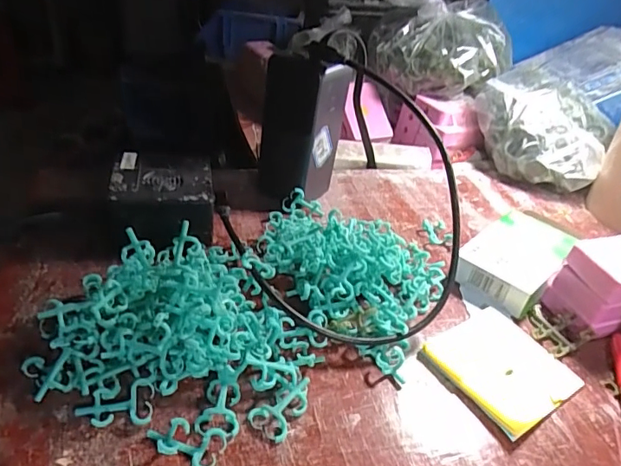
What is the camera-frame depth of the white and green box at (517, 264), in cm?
39.2
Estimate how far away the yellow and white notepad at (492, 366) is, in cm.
31.9
